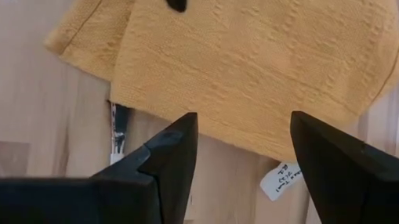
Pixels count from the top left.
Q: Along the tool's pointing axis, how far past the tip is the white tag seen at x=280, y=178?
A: Around 10 cm forward.
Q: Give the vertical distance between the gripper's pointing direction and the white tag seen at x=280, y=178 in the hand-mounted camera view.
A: Estimate: 11 cm down.
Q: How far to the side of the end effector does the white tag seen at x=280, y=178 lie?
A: Best guess: 5 cm right.
